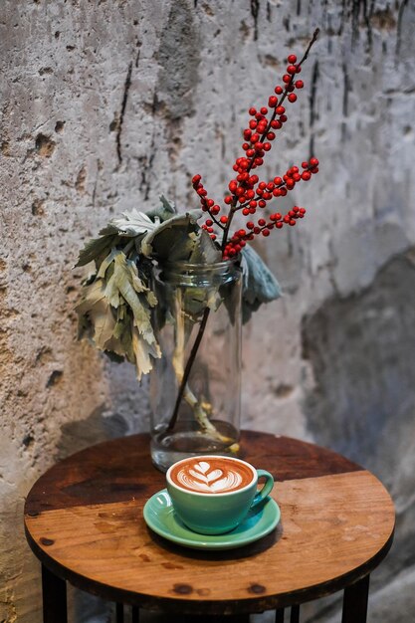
Prompt: Distance of the green saucer from camera < 5 feet?
Options: No | Yes
Response: Yes

Prompt: What depth would a depth sensor at the camera report for the clear glass jar?
Options: 5 feet | 15 feet | 7 feet | 10 feet
Response: 5 feet

Prompt: Taking the green ceramic cup near (218, 499) as the reference, how far behind it is the surface at (111, 96) in depth? No need to be exact.
Response: 1 foot

Prompt: I'm wondering how far the clear glass jar near (196, 360) is from the green saucer near (209, 541). No need to be exact.
Response: 1 foot

Prompt: Farther one, the wooden table top or the surface at (324, 69)?
Options: the wooden table top | the surface at (324, 69)
Response: the surface at (324, 69)

Prompt: Tell me how far into the scene the surface at (243, 494) sits, measured from the camera.
Options: 4 feet | 3 feet | 2 feet | 1 foot
Response: 4 feet

Prompt: camera to the surface at (97, 502) distance pls
Options: 5 feet | 14 feet | 8 feet | 24 feet
Response: 5 feet

